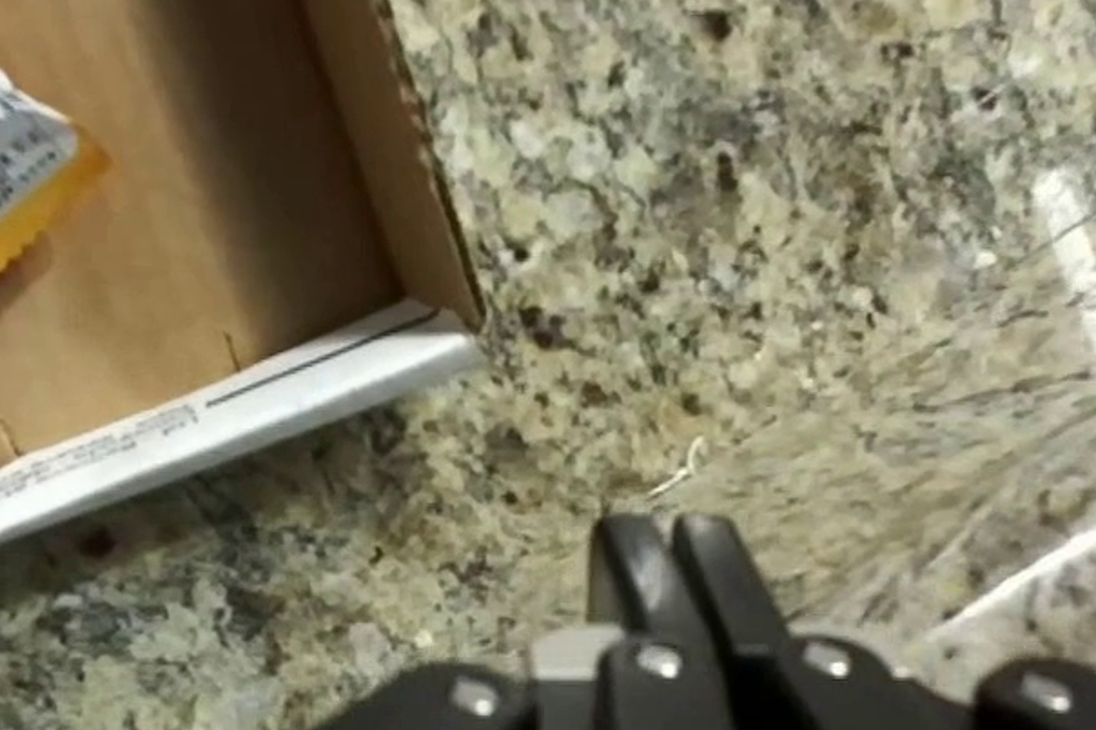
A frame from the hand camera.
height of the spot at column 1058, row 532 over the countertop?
11.0 cm

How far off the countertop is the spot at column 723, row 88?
0.0 cm

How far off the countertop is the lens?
26.5 cm

